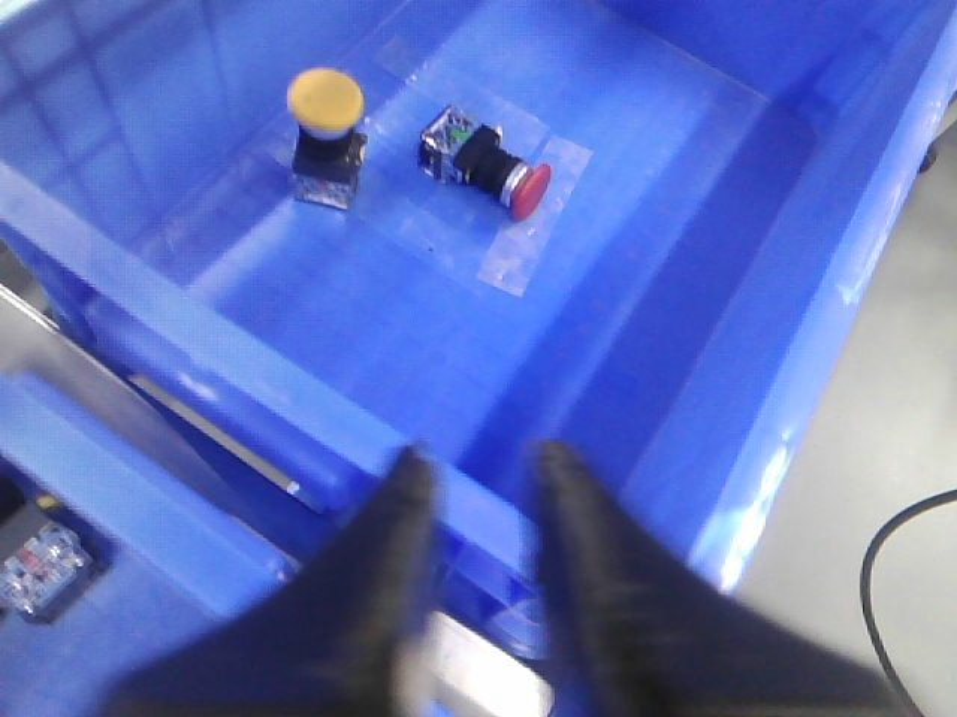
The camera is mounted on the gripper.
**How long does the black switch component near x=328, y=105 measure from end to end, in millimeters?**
Lengthwise, the black switch component near x=328, y=105 comes in at around 81 mm.

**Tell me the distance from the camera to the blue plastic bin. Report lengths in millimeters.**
The depth of the blue plastic bin is 499 mm.

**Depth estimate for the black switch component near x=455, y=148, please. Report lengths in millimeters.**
Relative to the camera, the black switch component near x=455, y=148 sits at a depth of 444 mm.

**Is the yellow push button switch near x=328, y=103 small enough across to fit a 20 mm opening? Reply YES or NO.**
NO

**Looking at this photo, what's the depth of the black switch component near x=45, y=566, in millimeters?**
The black switch component near x=45, y=566 lies at roughly 302 mm from the camera.

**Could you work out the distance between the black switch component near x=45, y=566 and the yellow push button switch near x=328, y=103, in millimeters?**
A straight line from the black switch component near x=45, y=566 to the yellow push button switch near x=328, y=103 would be 247 mm long.

